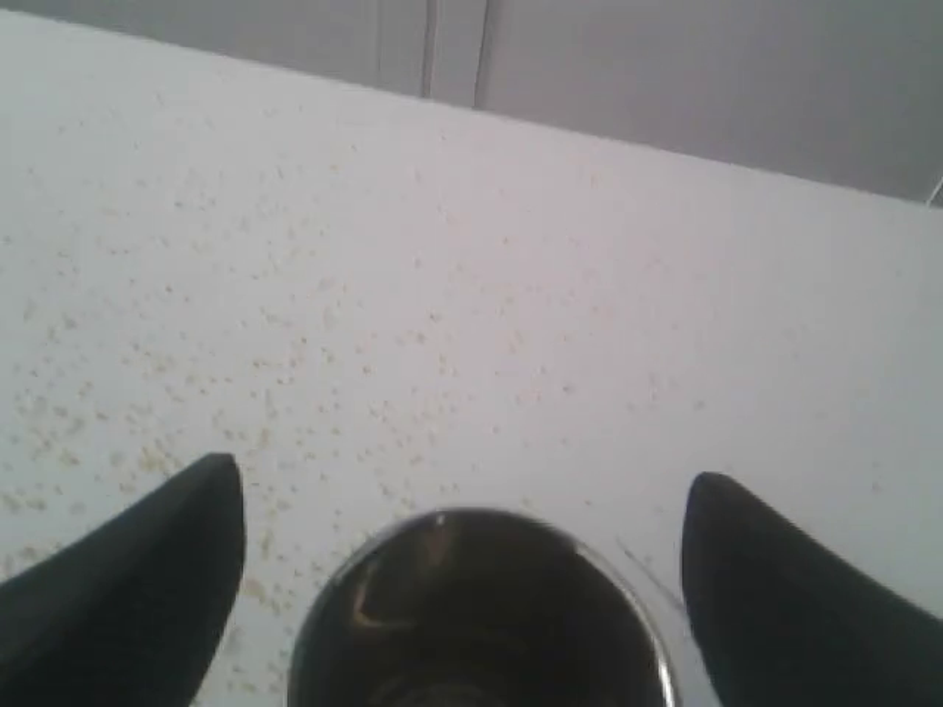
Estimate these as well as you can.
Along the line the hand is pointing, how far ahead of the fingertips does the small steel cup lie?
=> 2.4 cm
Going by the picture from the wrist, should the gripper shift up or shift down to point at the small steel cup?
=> Down
